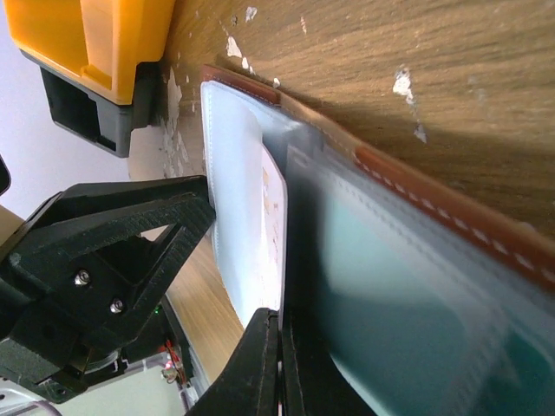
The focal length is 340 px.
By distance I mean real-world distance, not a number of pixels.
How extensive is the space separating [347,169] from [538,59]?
0.042m

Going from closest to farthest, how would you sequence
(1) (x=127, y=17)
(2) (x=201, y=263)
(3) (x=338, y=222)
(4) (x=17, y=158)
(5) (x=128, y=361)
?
(3) (x=338, y=222) < (1) (x=127, y=17) < (2) (x=201, y=263) < (5) (x=128, y=361) < (4) (x=17, y=158)

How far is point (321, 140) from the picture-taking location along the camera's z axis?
8.6 cm

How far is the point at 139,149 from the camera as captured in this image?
434 mm

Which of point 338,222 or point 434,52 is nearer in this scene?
point 434,52

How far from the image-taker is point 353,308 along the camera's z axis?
86 mm

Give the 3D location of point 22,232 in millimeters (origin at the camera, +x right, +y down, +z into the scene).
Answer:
(-120, 11, 156)

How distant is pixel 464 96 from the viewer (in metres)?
0.054

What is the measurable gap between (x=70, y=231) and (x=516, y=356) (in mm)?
153

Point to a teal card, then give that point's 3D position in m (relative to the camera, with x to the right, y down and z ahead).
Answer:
(390, 329), at (0.026, 0.028, 0.078)

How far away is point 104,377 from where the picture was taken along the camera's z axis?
406 mm

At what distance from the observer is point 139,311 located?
0.161 m

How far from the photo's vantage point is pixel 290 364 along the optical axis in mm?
65

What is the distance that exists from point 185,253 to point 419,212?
12.0cm

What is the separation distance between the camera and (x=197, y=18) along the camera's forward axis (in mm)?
153

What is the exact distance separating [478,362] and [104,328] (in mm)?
153

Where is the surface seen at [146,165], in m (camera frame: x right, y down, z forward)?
(-0.155, -0.051, 0.398)

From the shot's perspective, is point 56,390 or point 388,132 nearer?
point 388,132
